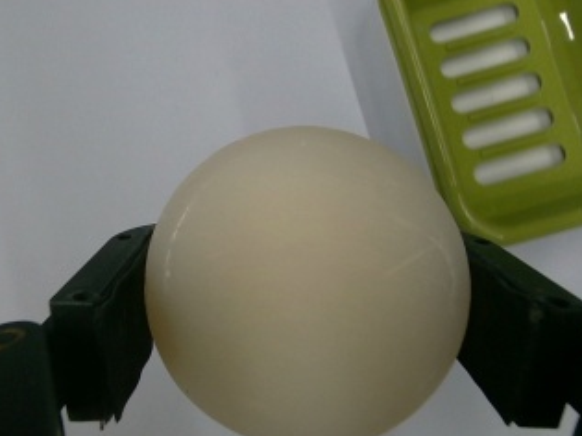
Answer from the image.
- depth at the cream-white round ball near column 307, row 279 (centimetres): 7
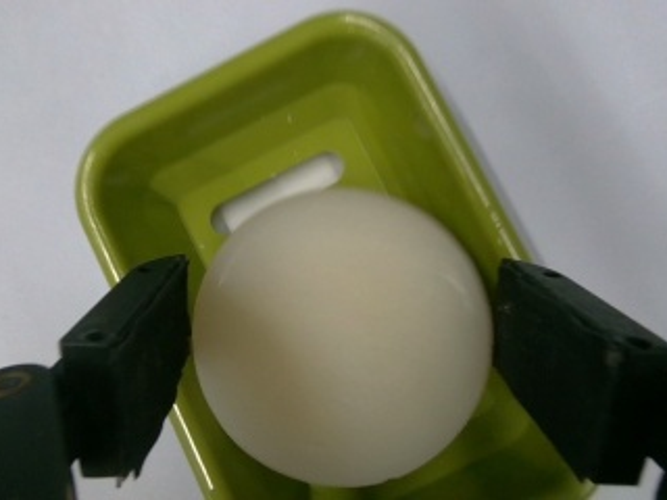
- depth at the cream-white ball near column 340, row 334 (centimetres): 10
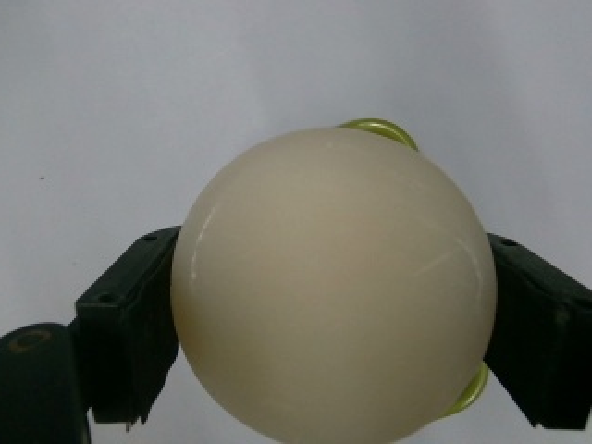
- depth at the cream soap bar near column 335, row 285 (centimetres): 7
